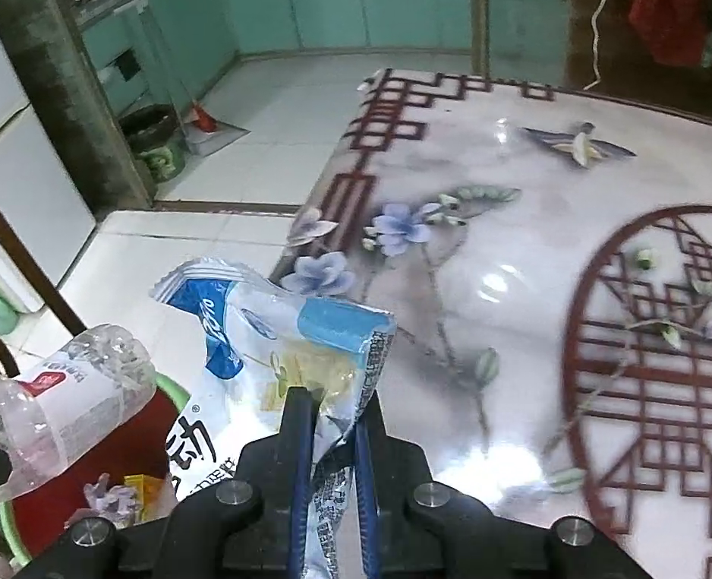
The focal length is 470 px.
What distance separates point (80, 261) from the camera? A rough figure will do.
5 ft
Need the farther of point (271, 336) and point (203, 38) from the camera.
point (203, 38)
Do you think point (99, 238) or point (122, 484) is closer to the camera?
point (122, 484)
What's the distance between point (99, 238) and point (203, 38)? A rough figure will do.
4 ft
